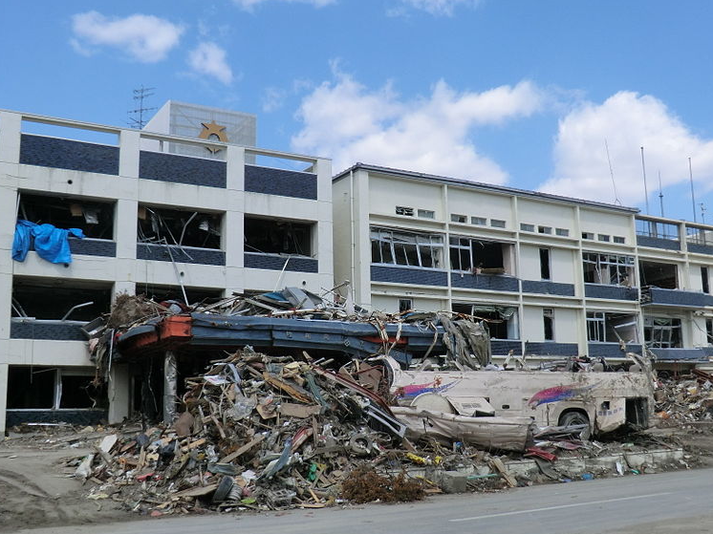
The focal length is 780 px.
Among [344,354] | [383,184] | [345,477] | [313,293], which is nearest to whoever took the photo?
[345,477]

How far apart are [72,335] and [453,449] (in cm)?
1601

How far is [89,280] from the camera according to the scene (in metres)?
28.4

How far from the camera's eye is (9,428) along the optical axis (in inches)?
1042

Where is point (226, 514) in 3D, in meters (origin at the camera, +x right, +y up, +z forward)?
(-2.25, -4.31, 13.56)

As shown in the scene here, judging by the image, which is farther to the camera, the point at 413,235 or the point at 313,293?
the point at 413,235

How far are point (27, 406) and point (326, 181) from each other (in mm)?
14724

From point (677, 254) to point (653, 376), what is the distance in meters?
26.0

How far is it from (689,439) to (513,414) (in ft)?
27.1

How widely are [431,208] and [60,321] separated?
18.4 metres

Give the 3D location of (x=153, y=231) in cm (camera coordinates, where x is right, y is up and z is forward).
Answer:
(-796, 138, 3085)

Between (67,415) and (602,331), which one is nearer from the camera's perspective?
(67,415)

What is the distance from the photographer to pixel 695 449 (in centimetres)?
2117

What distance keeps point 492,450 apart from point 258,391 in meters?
5.62

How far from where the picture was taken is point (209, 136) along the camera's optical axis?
115ft

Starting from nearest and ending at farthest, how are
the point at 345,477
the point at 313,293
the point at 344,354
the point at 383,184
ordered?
1. the point at 345,477
2. the point at 344,354
3. the point at 313,293
4. the point at 383,184

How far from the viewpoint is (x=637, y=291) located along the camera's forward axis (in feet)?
146

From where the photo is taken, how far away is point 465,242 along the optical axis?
1545 inches

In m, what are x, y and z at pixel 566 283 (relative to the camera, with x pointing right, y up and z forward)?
(11.49, -0.89, 42.10)

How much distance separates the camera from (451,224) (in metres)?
38.4

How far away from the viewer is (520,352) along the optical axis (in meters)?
38.9

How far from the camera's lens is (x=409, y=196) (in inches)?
1490

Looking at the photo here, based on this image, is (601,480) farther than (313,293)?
No
